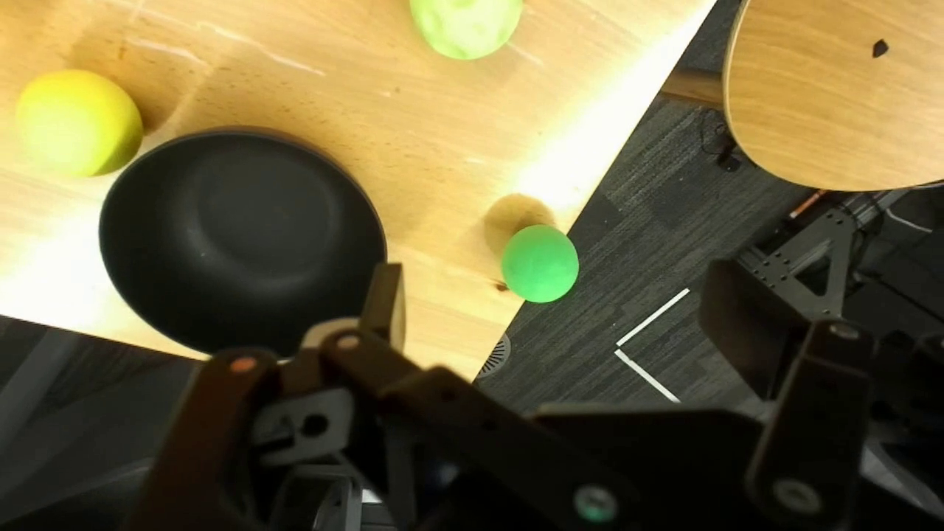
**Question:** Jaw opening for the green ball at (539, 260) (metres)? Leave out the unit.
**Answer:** 0.06

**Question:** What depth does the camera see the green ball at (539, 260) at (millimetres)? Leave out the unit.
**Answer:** 414

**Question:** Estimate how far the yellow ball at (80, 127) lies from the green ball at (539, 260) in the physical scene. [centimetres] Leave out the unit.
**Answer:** 30

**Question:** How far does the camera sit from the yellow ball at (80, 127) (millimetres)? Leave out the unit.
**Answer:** 313

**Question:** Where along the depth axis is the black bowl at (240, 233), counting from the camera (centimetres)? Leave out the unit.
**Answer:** 41

